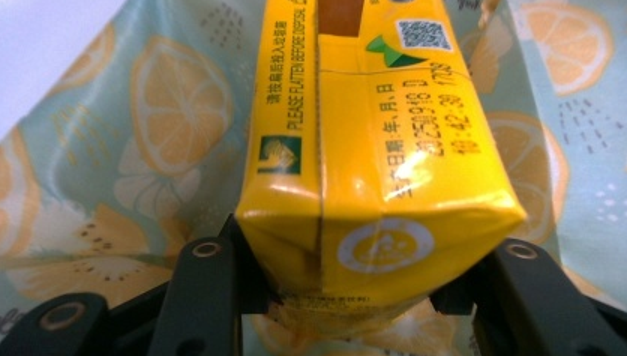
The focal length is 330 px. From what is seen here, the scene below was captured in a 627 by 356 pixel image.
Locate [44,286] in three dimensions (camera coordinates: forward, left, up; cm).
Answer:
(8.0, 6.7, -2.7)

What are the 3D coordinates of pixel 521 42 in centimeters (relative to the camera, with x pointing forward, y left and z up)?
(9.9, -6.4, 4.2)

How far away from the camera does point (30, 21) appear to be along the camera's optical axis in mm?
162

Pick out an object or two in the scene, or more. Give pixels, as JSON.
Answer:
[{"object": "yellow drink carton", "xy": [369, 161]}]

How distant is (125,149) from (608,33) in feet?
0.468

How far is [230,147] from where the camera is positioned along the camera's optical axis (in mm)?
146

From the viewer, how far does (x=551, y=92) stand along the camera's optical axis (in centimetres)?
9.3

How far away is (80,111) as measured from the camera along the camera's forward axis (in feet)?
0.292

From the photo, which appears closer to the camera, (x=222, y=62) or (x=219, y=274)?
(x=219, y=274)

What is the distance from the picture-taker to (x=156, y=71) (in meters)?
0.106

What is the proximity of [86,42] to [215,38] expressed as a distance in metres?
0.090

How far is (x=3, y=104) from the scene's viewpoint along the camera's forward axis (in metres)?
0.151

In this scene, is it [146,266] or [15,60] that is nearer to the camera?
[146,266]

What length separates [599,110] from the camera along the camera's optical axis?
0.288 ft

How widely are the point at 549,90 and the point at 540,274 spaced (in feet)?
0.192

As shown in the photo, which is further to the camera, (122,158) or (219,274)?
(122,158)

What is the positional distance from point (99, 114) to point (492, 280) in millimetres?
108

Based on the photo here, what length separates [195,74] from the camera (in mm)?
120
